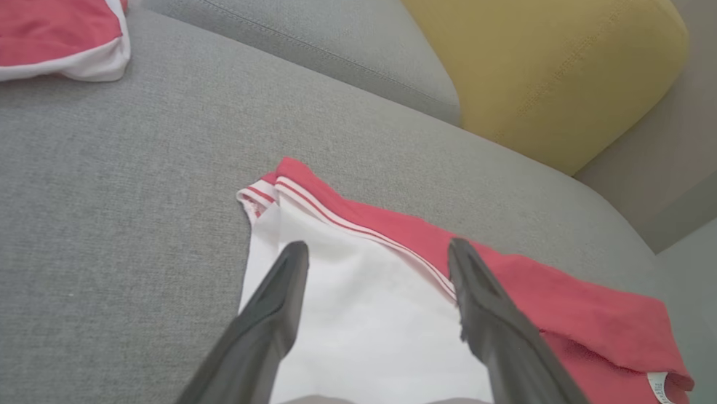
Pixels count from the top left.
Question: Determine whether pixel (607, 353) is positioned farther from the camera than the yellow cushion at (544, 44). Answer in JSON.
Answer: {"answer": false}

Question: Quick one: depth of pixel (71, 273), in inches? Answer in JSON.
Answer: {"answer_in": 6.0}

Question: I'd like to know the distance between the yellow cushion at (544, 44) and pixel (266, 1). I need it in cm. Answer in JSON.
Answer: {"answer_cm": 48.4}

